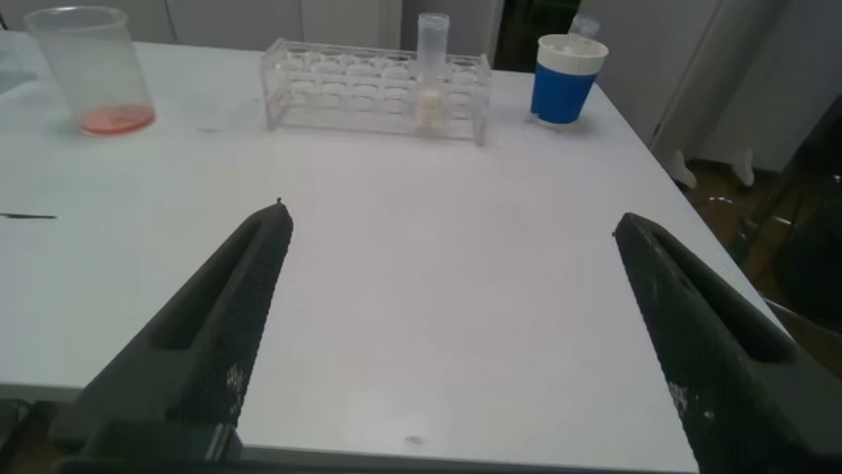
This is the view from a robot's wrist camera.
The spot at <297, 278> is 0.0 centimetres above the work surface.
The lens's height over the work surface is 22.7 centimetres.
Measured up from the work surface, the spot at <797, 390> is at 16.8 centimetres.
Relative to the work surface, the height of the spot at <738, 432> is 15.8 centimetres.
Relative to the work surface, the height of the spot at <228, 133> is 0.0 centimetres.
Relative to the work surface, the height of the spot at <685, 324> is 16.0 centimetres.
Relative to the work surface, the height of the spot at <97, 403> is 16.4 centimetres.
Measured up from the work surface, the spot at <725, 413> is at 15.8 centimetres.
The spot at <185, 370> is 16.3 centimetres above the work surface.
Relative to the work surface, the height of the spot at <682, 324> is 15.9 centimetres.
